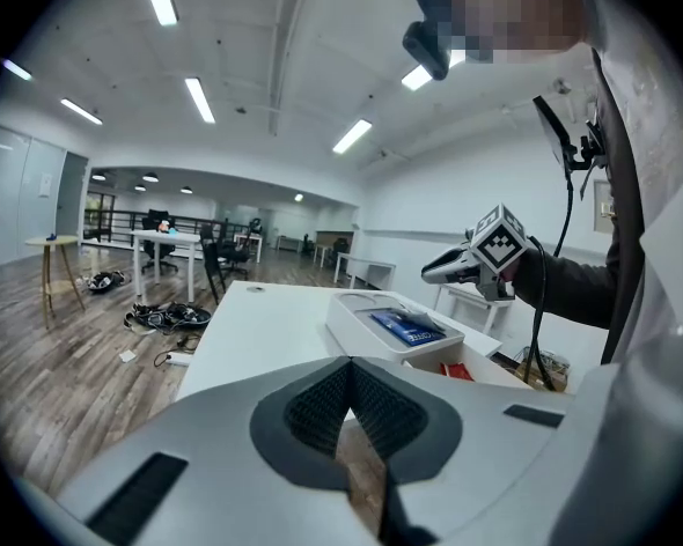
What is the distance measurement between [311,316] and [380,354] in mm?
276

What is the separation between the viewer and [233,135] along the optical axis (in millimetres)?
3049

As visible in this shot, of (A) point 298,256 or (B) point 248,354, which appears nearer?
(B) point 248,354

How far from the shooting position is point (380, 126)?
104.02 inches

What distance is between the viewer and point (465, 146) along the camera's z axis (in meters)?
1.995

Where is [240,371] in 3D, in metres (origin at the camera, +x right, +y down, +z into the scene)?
(-0.152, 0.148, 0.223)

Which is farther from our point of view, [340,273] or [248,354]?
[340,273]

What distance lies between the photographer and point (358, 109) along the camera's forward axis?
234.6 cm

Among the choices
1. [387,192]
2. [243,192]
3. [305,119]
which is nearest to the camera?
[305,119]

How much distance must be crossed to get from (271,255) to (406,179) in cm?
431.7

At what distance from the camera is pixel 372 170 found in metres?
4.150

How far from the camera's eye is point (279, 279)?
344.5cm

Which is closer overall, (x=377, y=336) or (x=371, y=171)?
(x=377, y=336)

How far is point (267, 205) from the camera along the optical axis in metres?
4.700

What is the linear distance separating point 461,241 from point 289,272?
361.2 cm

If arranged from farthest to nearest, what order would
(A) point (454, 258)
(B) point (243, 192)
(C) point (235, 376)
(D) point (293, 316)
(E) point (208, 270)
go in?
(B) point (243, 192)
(E) point (208, 270)
(D) point (293, 316)
(A) point (454, 258)
(C) point (235, 376)

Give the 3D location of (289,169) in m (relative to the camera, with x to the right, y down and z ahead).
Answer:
(-1.252, -2.484, 3.773)

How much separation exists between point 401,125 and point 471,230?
3.458 m

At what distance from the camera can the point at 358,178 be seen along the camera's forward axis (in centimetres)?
440.1

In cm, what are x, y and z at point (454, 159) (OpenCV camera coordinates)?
(181.7, -185.8, 222.4)

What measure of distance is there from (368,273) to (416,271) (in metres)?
1.571

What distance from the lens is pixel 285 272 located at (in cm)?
408.9

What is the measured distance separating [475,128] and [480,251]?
311.7 cm
